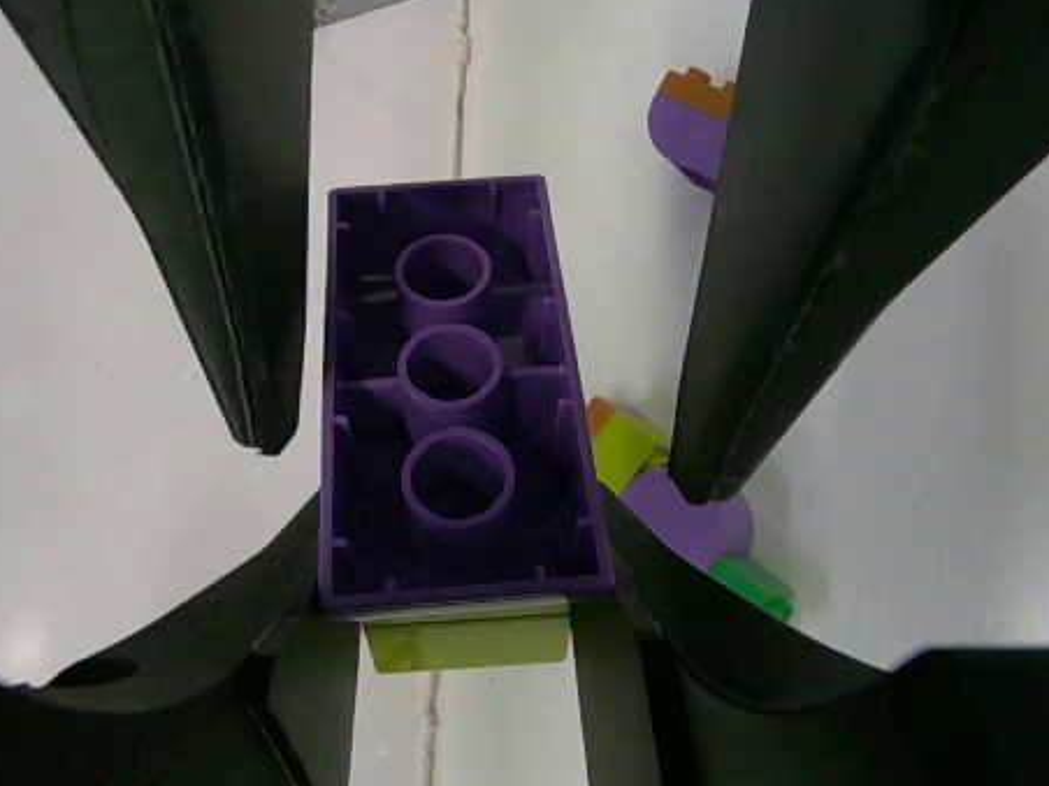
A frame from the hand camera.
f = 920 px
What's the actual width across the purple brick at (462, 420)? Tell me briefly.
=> About 3.2 cm.
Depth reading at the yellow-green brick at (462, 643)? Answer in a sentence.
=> That's 12.1 cm.
